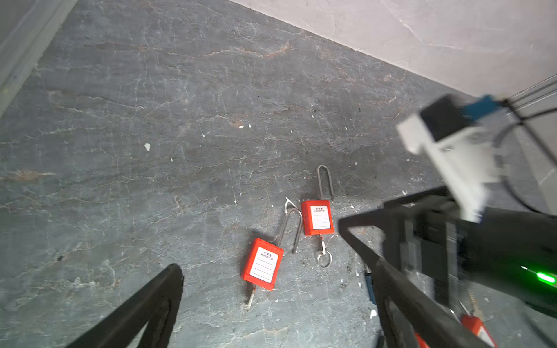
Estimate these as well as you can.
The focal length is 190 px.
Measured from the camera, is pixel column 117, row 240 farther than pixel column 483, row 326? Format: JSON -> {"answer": false}
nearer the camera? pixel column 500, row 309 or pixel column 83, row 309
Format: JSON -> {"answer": "pixel column 83, row 309"}
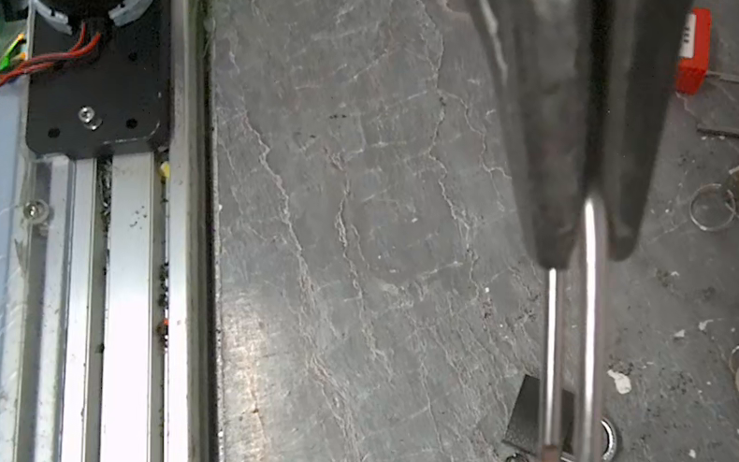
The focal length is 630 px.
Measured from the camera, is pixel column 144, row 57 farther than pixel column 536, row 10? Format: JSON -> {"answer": true}
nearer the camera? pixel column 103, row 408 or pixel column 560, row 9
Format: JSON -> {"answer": "pixel column 560, row 9"}
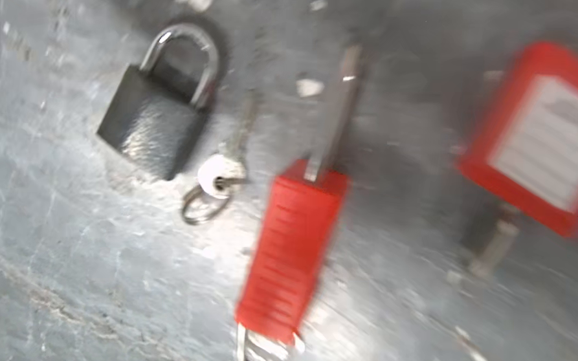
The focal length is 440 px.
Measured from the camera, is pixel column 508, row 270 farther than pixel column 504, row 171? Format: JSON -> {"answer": true}
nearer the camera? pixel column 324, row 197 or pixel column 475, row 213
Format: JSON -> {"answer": "pixel column 324, row 197"}
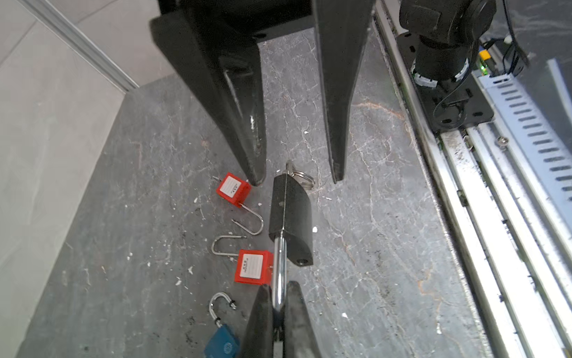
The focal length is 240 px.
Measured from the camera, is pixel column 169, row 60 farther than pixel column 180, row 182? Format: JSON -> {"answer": false}
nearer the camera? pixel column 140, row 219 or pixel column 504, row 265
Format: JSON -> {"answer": "pixel column 504, row 265"}
